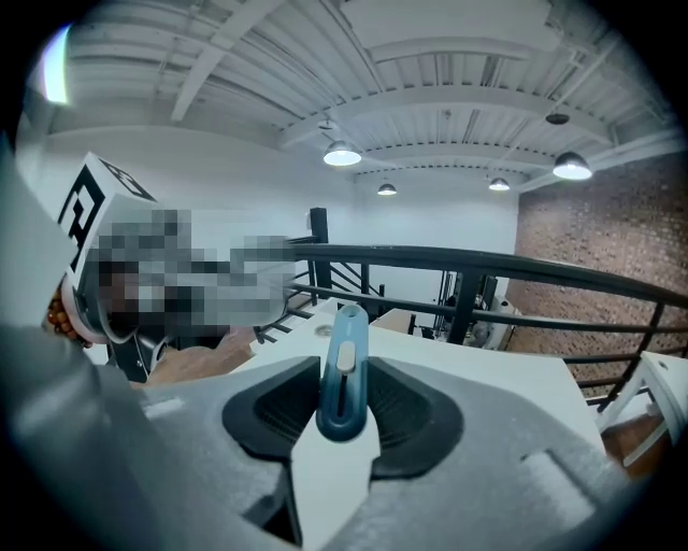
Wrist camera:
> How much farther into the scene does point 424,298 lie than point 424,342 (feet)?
17.6
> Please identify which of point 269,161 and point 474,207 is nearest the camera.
point 269,161
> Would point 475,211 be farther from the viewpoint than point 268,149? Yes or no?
yes
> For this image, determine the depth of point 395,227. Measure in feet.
18.2
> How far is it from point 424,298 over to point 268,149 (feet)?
21.0
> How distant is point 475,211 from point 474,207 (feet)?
0.5
